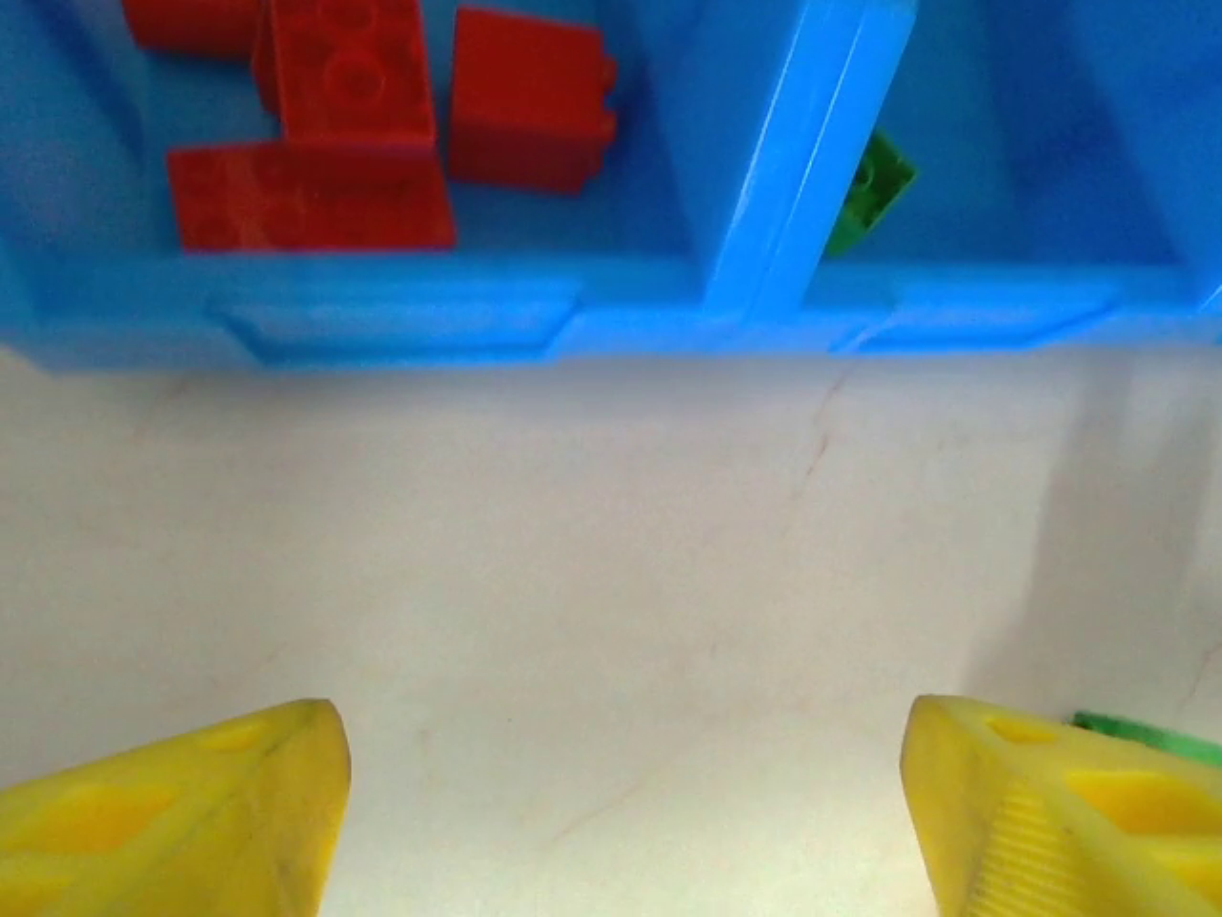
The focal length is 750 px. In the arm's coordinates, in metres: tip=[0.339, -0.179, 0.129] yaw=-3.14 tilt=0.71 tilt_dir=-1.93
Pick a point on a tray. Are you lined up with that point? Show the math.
Tray: pixel (382, 325)
Where the gripper would land, going straight down: (500, 673)
Error right in the picture ≈ -0.033 m
Error up in the picture ≈ 0.075 m
Picture right, in the arm's axes = (cos(yaw), sin(yaw)) = (cos(-3.14), sin(-3.14)) = (-1.000, -0.002)
Picture up, in the arm's axes = (-sin(yaw), cos(yaw)) = (0.002, -1.000)
Move = error right × picture right + error up × picture up = -0.033 × (-1.000, -0.002) + 0.075 × (0.002, -1.000) = (0.033, -0.075) m
Target = tip + move = (0.339, -0.179) + (0.033, -0.075) = (0.372, -0.254) m
Length of the move = √(0.033² + (-0.075)²) = 0.082 m
Lined up (within 0.02 m)? 0.082 ≥ 0.02, so no
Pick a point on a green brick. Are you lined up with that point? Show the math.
Green brick: pixel (873, 186)
Where the gripper would land, going straight down: (500, 673)
Error right in the picture ≈ 0.107 m
Error up in the picture ≈ 0.142 m
Picture right, in the arm's axes = (cos(yaw), sin(yaw)) = (cos(-3.14), sin(-3.14)) = (-1.000, -0.002)
Picture up, in the arm's axes = (-sin(yaw), cos(yaw)) = (0.002, -1.000)
Move = error right × picture right + error up × picture up = 0.107 × (-1.000, -0.002) + 0.142 × (0.002, -1.000) = (-0.107, -0.142) m
Target = tip + move = (0.339, -0.179) + (-0.107, -0.142) = (0.232, -0.321) m
Length of the move = √((-0.107)² + (-0.142)²) = 0.178 m
Lined up (within 0.02 m)? 0.178 ≥ 0.02, so no
